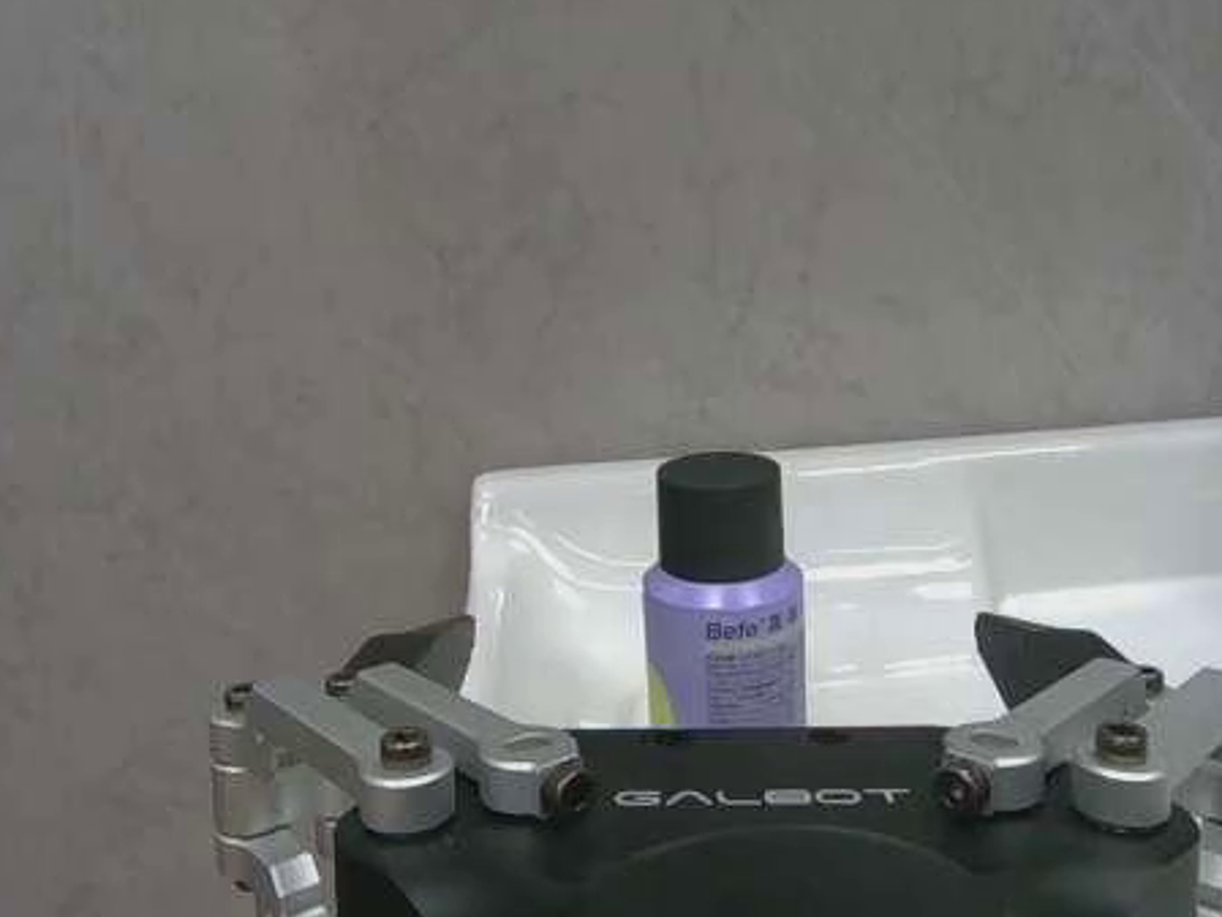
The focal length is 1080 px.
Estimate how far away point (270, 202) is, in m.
0.429
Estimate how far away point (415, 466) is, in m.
0.460
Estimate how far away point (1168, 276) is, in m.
0.475
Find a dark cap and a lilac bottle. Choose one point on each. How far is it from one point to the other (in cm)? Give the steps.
Dark cap: at (717, 499), depth ≈ 27.9 cm
Lilac bottle: at (725, 594), depth ≈ 27.8 cm
Gap in the image plane ≈ 2.5 cm
Depth gap = 27.9 - 27.8 = 0.1 cm
Distance = √(gap in the image plane² + depth gap²) = √(2.5² + 0.1²) = 2.5 cm
